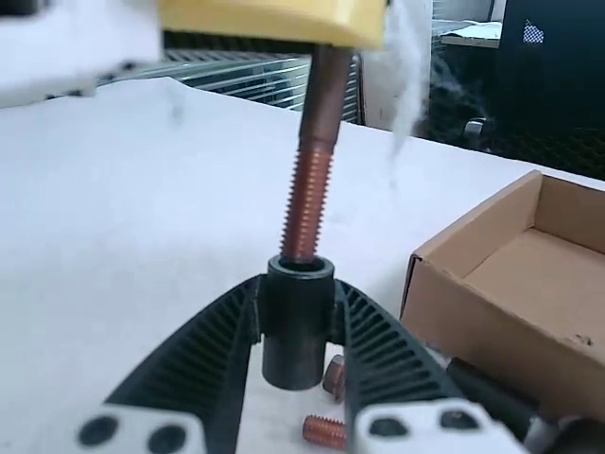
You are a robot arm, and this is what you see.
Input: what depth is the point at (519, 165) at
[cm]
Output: About 42 cm.
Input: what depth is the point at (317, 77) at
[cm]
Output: About 11 cm.
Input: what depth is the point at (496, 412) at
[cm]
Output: About 17 cm.
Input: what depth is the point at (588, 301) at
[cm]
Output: About 24 cm.
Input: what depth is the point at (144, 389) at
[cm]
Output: About 8 cm.
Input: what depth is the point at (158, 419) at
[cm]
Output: About 7 cm.
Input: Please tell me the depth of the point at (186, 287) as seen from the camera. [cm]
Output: About 26 cm.
